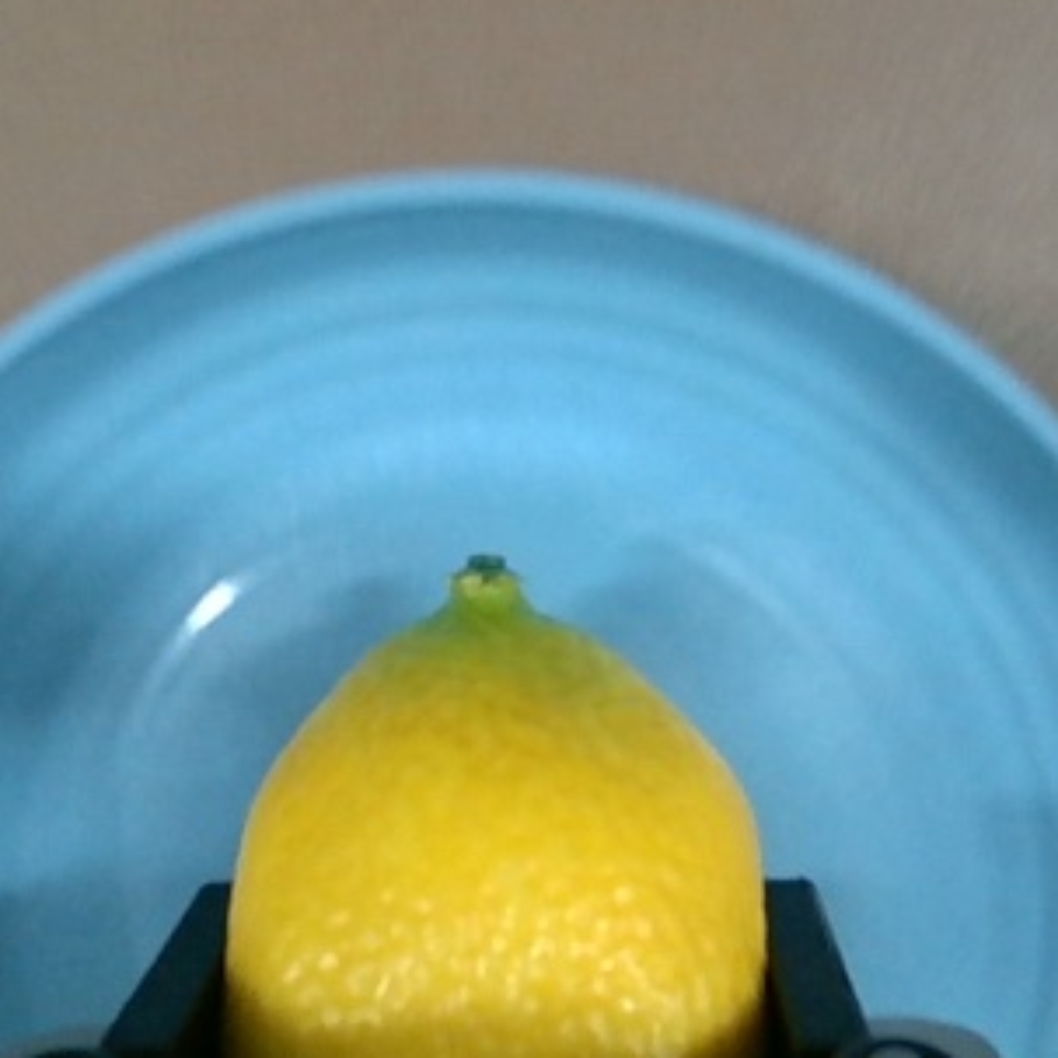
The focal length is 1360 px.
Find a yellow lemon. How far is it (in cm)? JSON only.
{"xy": [494, 860], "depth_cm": 12.7}
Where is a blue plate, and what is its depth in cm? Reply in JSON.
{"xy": [906, 581], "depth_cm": 17.7}
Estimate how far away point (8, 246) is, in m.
0.192
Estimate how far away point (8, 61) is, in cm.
19.1
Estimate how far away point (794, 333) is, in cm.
17.0
